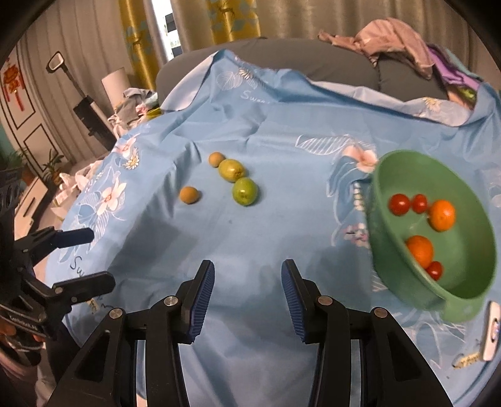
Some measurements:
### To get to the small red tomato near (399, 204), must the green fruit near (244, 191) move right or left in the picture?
right

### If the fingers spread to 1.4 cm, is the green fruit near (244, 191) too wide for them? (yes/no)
yes

